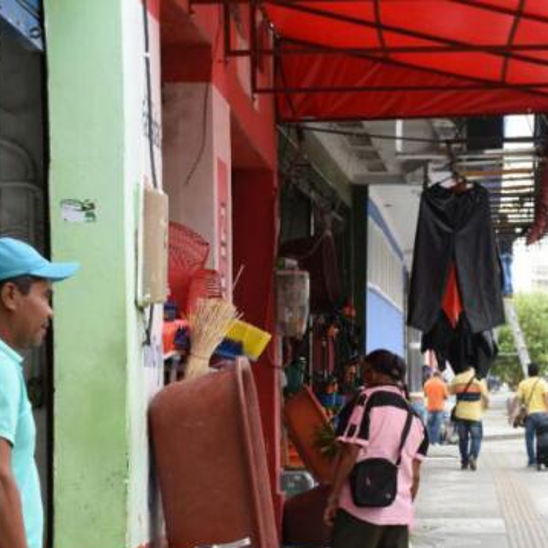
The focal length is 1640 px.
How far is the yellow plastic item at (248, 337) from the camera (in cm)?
760.2
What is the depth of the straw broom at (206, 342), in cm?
679.3
